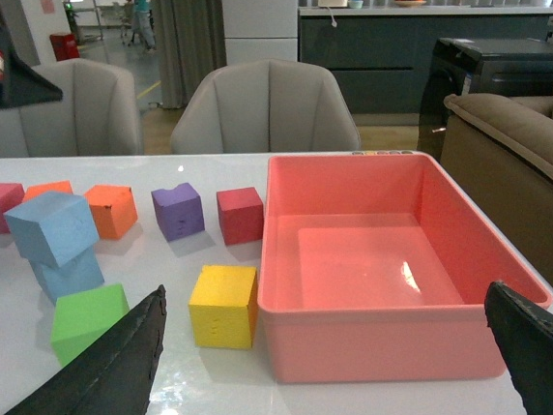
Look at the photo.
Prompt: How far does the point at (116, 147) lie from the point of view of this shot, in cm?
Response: 98.5 cm

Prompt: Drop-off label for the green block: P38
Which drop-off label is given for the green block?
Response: The drop-off label for the green block is P38.

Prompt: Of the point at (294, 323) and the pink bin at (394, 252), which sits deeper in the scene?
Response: The pink bin at (394, 252)

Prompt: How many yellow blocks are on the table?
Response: There is one yellow block on the table.

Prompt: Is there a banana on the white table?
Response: No, there is no banana on the table.

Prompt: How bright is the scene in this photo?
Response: Bright and well lit

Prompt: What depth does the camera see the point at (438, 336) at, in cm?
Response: 32.8 cm

